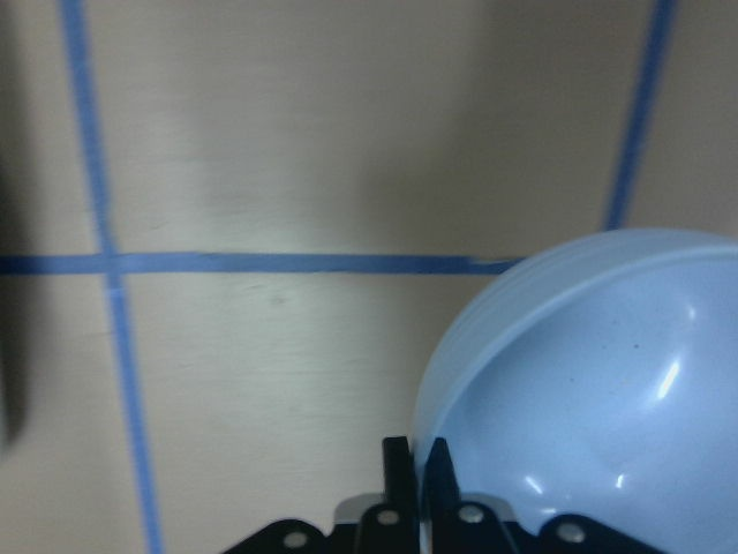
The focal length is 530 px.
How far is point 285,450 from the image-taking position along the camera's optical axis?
0.989ft

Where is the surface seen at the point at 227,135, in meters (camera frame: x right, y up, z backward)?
(-0.063, 0.062, -0.232)

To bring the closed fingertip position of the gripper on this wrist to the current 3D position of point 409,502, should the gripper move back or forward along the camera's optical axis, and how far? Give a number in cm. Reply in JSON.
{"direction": "back", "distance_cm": 3.8}

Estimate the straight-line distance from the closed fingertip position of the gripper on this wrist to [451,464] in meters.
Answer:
0.024

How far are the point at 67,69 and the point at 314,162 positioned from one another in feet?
0.356

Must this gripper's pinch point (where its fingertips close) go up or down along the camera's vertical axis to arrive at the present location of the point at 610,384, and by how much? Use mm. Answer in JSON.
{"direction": "up", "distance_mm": 21}

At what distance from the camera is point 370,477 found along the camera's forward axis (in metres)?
0.308

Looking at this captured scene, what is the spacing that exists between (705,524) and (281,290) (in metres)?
0.193

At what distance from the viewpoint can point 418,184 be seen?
0.787ft

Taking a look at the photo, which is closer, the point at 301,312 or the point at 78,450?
the point at 301,312

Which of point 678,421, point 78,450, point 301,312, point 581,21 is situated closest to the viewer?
point 678,421

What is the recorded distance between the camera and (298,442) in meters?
0.299

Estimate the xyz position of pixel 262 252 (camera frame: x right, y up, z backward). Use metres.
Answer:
(-0.052, 0.013, -0.254)

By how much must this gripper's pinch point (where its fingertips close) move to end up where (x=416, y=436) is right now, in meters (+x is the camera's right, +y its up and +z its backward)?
(0.000, 0.014, 0.013)

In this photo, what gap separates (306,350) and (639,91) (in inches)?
7.60

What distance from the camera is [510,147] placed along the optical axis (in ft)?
0.765

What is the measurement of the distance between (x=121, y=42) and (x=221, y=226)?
85 millimetres

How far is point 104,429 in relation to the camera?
296 mm

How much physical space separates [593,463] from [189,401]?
202 millimetres

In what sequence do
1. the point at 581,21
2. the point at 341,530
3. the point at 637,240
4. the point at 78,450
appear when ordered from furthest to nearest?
the point at 78,450 > the point at 581,21 > the point at 637,240 > the point at 341,530

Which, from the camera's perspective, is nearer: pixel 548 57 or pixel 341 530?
pixel 341 530

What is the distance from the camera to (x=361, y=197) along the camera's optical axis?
24.3cm

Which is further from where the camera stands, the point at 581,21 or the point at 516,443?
the point at 581,21

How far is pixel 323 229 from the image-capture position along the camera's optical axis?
24.9cm

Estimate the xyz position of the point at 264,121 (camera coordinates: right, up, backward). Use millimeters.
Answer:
(-46, 68, -230)

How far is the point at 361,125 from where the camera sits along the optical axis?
0.230 m

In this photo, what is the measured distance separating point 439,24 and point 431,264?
10.4 centimetres
